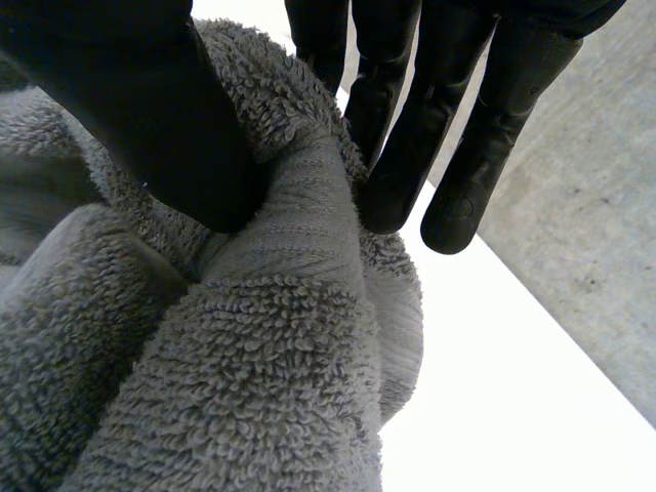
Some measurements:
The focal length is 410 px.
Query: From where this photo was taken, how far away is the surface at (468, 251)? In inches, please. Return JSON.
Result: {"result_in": 23.7}
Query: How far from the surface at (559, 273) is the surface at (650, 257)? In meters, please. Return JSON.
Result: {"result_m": 0.113}
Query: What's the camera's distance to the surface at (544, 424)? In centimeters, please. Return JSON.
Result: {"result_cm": 38.1}
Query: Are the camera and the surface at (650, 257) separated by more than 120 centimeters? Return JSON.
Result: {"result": false}
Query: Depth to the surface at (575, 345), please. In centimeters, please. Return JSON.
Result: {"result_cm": 59.2}
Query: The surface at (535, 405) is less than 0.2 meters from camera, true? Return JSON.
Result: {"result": false}
